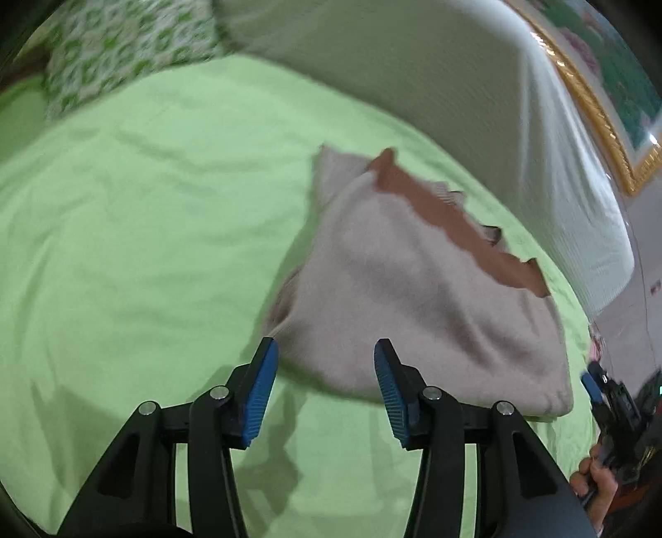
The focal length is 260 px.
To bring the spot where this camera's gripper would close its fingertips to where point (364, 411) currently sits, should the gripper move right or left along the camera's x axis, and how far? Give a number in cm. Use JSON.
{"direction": "right", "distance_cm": 2.6}

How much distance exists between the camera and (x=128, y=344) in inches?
4.48

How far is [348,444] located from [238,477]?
0.07 metres

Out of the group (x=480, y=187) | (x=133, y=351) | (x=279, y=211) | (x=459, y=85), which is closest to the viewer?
(x=133, y=351)

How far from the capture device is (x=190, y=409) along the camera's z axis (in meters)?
0.06

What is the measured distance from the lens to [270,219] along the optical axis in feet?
0.67

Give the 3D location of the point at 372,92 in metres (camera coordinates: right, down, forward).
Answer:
(0.080, -0.318, 0.351)

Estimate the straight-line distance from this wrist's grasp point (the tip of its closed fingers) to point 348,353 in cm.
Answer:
3.9

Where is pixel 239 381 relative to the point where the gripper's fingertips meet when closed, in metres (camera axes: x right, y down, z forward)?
(-0.031, 0.003, -0.047)

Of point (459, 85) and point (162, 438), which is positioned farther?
point (459, 85)

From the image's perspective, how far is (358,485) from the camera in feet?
0.41

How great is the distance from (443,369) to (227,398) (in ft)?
0.58

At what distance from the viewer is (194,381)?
124 mm

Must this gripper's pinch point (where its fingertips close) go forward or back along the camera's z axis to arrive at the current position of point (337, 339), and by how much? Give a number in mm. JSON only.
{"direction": "forward", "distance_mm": 33}

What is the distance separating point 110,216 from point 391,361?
21.8 centimetres

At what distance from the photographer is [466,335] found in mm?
202

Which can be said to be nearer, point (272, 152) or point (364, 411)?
point (364, 411)

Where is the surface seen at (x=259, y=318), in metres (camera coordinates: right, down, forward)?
(-0.043, 0.027, 0.161)

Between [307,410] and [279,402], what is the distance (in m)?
0.02

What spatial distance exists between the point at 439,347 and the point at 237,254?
177 millimetres

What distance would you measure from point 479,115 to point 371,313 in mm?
386

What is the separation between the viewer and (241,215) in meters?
0.19

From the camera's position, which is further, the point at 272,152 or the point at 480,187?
the point at 480,187

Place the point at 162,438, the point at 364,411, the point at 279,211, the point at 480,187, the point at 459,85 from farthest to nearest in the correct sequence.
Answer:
the point at 480,187 > the point at 459,85 > the point at 279,211 > the point at 364,411 > the point at 162,438

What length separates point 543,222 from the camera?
1.198 feet

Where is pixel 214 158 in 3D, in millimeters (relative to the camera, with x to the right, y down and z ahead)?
(-108, -114, 211)

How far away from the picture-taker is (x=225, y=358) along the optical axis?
0.14 m
